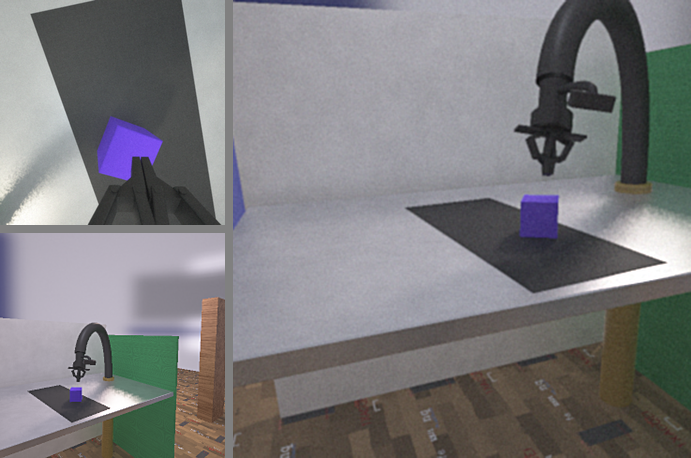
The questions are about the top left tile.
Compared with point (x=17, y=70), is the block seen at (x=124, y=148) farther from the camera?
no

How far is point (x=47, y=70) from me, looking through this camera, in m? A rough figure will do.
It's roughly 0.18 m from the lens.

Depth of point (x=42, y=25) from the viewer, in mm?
It's 171 mm away.

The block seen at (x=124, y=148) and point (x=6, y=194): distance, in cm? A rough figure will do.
About 20 cm apart.

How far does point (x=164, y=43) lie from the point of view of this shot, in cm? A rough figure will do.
Estimated at 20 cm.

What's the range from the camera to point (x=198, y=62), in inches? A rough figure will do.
Maybe 8 in.

